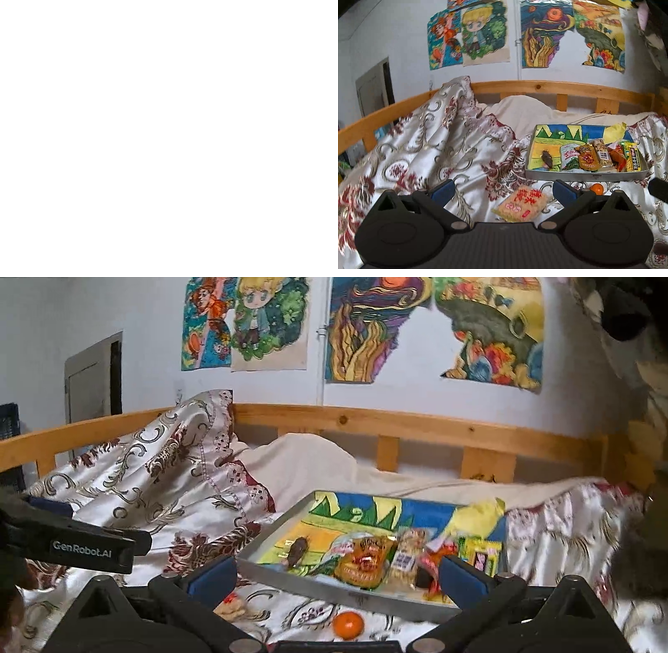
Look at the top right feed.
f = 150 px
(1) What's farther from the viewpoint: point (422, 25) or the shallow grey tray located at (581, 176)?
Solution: Point (422, 25)
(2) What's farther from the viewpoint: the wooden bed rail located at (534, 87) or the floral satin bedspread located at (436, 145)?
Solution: The wooden bed rail
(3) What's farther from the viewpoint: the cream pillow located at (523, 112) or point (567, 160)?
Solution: The cream pillow located at (523, 112)
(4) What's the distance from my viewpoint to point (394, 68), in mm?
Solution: Around 850mm
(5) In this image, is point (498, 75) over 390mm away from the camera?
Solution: Yes
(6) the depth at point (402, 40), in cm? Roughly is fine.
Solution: Around 73cm
